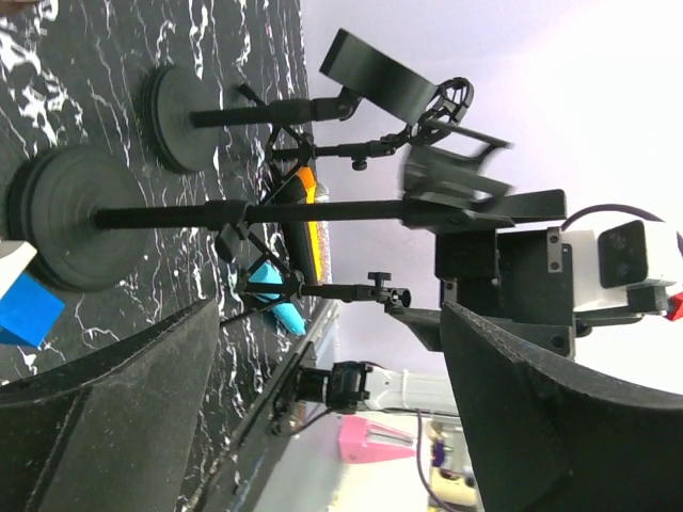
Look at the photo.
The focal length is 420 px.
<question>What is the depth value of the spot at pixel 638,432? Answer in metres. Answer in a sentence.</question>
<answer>The depth is 0.054 meters.</answer>
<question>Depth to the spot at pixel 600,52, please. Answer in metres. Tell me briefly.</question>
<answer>About 0.718 meters.</answer>
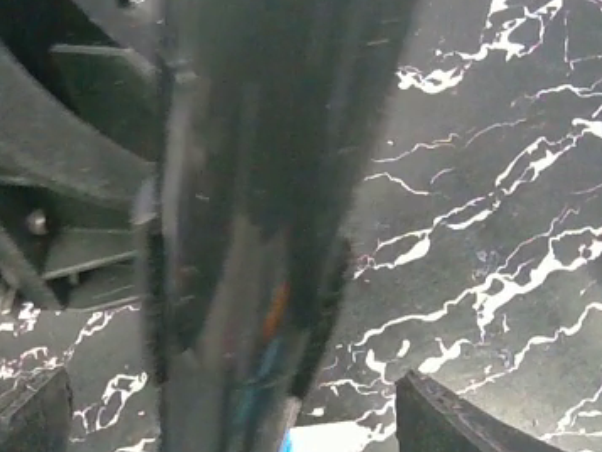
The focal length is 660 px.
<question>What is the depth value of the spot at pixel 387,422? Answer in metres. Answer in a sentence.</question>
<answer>The depth is 0.411 meters.</answer>
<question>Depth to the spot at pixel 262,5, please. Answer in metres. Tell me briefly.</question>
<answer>About 0.086 meters.</answer>
